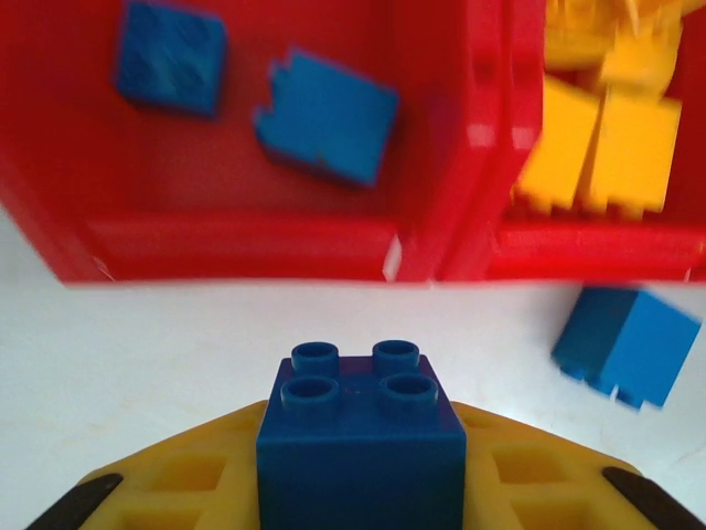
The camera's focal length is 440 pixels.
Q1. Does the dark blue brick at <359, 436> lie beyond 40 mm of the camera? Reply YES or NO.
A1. YES.

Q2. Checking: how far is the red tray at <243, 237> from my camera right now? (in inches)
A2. Looks like 5.2 in.

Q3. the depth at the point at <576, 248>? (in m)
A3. 0.150 m or so.

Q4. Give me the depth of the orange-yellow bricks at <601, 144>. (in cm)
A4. I'd estimate 15.7 cm.

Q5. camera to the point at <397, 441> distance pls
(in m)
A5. Close to 0.062 m.

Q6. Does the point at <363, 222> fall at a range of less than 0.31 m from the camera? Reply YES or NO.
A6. YES.

